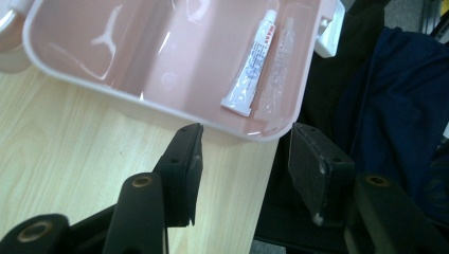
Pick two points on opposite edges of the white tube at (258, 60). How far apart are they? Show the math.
True size ≈ 10.7 cm
Endpoints: (234, 110), (274, 28)
Apparent size = √((274 − 234)² + (110 − 28)²) = 91 px
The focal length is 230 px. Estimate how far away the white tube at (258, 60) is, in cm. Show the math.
Depth = focal length × true size / apparent size = 230 × 10.7 / 91 = 27.0 cm
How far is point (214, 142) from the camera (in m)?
0.257
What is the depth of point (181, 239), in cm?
24.0
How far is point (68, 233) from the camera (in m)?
0.056
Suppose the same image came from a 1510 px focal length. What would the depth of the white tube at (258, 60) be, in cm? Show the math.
Depth = focal length × true size / apparent size = 1510 × 10.7 / 91 = 177.5 cm
